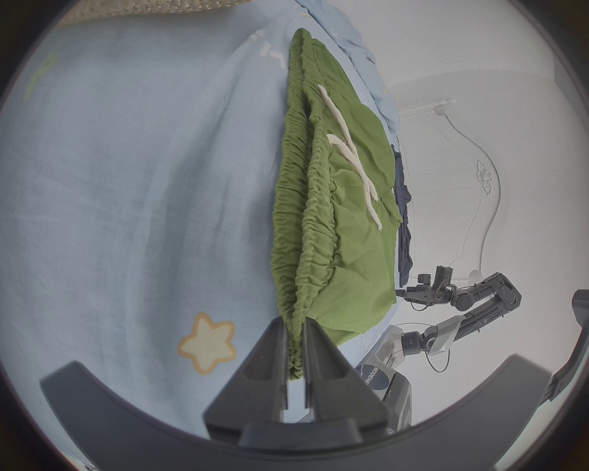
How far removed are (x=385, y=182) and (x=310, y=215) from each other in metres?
0.213

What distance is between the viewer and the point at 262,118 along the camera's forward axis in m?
0.104

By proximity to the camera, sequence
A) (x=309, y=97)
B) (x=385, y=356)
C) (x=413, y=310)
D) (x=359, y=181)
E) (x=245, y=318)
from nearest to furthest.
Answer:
(x=245, y=318) < (x=309, y=97) < (x=359, y=181) < (x=385, y=356) < (x=413, y=310)

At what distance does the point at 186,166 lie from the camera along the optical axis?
0.222ft

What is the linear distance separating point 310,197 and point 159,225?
8.1 cm

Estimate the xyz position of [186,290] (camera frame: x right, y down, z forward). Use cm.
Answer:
(-5.3, 2.7, 6.7)

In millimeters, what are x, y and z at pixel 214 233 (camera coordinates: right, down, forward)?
(-43, -1, 81)

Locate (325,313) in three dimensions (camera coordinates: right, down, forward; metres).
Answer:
(0.023, 0.057, 0.108)

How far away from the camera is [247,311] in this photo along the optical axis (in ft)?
0.300

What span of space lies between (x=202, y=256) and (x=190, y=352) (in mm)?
53

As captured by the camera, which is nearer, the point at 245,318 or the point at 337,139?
the point at 245,318

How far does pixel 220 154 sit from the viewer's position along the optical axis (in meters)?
0.082

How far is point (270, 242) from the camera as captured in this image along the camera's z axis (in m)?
0.110

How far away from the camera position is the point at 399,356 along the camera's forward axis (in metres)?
0.387

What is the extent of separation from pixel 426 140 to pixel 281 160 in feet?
4.348

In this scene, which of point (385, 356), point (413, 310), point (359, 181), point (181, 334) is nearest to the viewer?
point (181, 334)

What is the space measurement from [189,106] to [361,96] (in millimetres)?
511

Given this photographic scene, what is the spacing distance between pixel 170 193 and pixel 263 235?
60mm

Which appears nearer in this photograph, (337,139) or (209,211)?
(209,211)

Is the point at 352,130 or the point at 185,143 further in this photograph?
the point at 352,130

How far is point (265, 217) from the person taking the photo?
0.107 meters

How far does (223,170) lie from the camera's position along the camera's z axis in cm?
8.4

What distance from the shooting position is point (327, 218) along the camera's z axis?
0.098m
